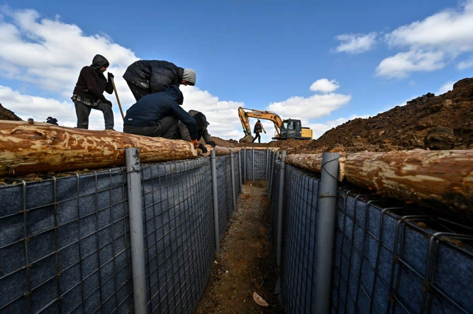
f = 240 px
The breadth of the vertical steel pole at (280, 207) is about 6 centimetres.
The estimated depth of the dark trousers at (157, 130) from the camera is 275 centimetres.
